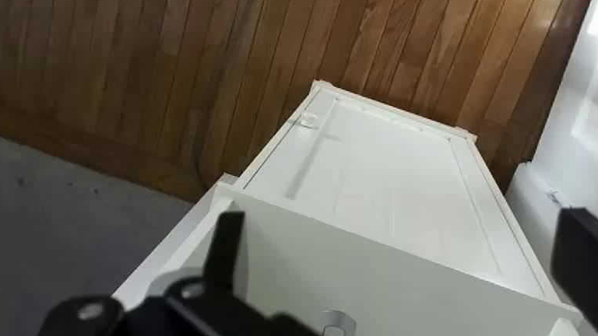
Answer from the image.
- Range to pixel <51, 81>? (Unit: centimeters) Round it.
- Approximately 154 centimeters.
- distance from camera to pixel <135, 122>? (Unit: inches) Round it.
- Approximately 60 inches.
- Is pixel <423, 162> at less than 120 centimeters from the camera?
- Yes.
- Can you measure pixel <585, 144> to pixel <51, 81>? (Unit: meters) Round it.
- Approximately 1.30 meters.
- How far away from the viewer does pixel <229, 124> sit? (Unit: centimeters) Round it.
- Approximately 148 centimeters.
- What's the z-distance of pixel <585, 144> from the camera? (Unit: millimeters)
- Approximately 1053 millimeters.
